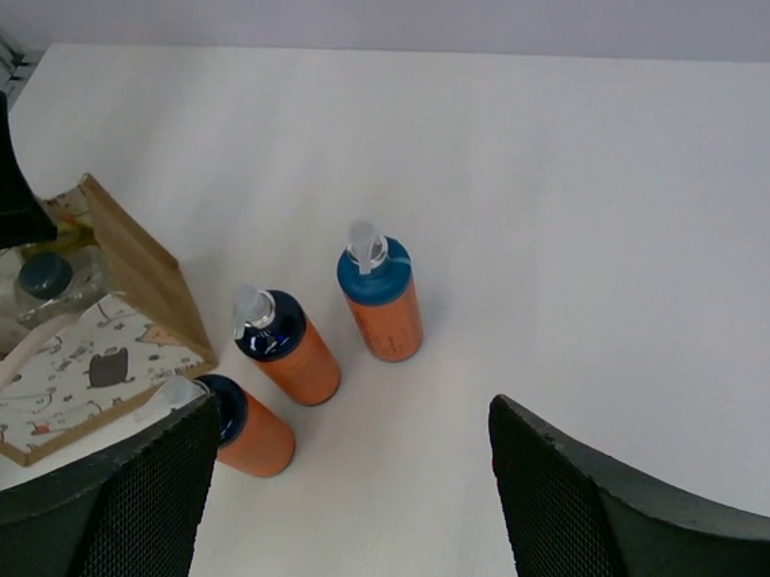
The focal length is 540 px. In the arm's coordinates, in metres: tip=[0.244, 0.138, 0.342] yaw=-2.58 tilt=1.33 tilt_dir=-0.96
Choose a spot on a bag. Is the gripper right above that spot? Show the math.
Bag: at (142, 338)
Where the gripper would land: (424, 527)
Offset right in the image ≈ -0.234 m
Offset up in the image ≈ 0.151 m
Image right, in the arm's axes = (cos(yaw), sin(yaw)) = (cos(-2.58), sin(-2.58)) = (-0.846, -0.533)
Image up, in the arm's axes = (-sin(yaw), cos(yaw)) = (0.533, -0.846)
Move = offset right · image right + offset up · image up = -0.234 · (-0.846, -0.533) + 0.151 · (0.533, -0.846) = (0.278, -0.003) m
Target = tip + move = (0.244, 0.138) + (0.278, -0.003) = (0.522, 0.135) m
Length of the move = √(0.278² + (-0.003)²) = 0.278 m
Lined up (within 0.02 m)? 0.278 ≥ 0.02, so no
